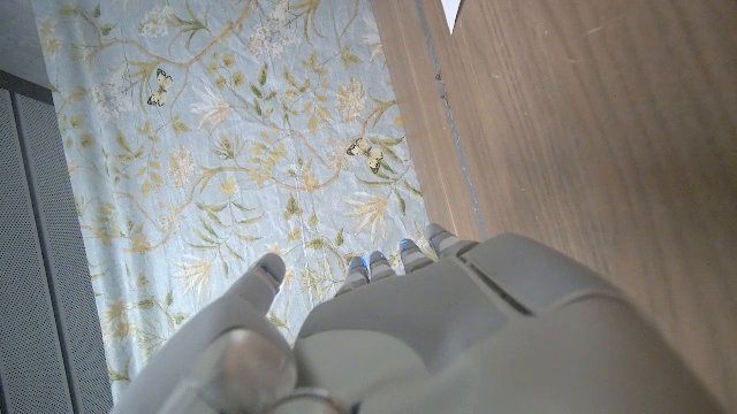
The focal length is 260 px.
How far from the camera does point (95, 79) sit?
0.631 metres

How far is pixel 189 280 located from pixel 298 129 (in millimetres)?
412

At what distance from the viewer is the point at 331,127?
58.3cm

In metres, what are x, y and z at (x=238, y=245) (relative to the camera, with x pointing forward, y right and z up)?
(0.594, -0.286, -0.069)

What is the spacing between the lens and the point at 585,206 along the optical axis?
14.3cm

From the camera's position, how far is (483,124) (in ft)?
0.759

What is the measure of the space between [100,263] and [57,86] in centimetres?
42.1

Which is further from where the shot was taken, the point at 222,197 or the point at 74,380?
the point at 74,380

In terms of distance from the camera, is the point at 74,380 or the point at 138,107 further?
the point at 74,380

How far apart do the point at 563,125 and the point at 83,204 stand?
0.923 m

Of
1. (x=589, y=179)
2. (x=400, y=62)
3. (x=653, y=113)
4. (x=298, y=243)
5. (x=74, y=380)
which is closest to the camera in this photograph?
(x=653, y=113)

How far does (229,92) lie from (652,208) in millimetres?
708

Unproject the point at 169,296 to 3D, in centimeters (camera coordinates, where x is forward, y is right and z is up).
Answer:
(60.4, -45.2, -18.0)

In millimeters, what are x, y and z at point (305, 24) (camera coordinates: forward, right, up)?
(595, -132, 400)

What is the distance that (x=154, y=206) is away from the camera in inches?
24.08

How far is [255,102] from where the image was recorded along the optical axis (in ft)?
1.966

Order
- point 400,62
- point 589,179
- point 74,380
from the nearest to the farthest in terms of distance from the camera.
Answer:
1. point 589,179
2. point 400,62
3. point 74,380

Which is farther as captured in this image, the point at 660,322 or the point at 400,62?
the point at 400,62

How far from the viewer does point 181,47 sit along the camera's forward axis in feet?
2.025

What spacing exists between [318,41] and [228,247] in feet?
1.583

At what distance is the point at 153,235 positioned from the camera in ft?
2.000

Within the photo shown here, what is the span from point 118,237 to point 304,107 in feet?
1.731

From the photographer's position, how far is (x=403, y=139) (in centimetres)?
56.8
